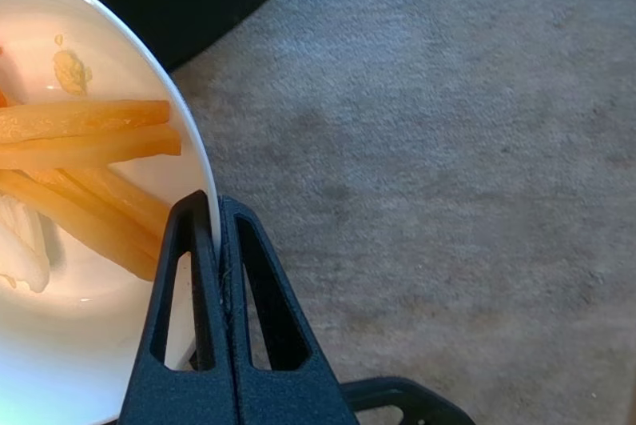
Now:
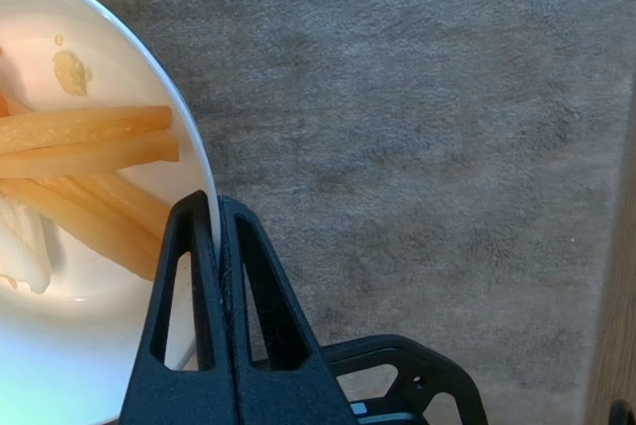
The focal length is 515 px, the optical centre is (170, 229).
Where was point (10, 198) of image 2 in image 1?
moved
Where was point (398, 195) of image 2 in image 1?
[426, 340]
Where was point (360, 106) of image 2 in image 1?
[395, 256]
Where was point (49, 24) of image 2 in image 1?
moved
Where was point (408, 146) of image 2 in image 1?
[438, 296]
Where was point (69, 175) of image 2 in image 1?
moved
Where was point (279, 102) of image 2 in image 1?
[317, 246]
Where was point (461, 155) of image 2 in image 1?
[488, 309]
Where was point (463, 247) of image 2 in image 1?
[486, 393]
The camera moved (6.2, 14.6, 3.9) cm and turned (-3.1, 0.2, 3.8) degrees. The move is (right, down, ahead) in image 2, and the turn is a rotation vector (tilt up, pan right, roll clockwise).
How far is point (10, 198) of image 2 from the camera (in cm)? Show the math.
In image 1: it moved, so can't triangulate
Depth by eye ≈ 14.6 cm
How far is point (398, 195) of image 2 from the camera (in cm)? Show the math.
In image 1: (426, 340)
Lens distortion: small
Corrected for the turn = (426, 340) rotated by (3.1, -0.2, -3.8) degrees = (427, 294)
Disparity in y = 294 − 195 = 99 px
Pixels from centre = 294 − 229 = 65 px
Depth = (focal length × move down − pixels from centre × move ahead) ÷ disparity = (515 × 14.6 − 65 × 3.9) ÷ 99 = (7519 − 253.5) ÷ 99 = 7265.5 ÷ 99 = 73.4 cm
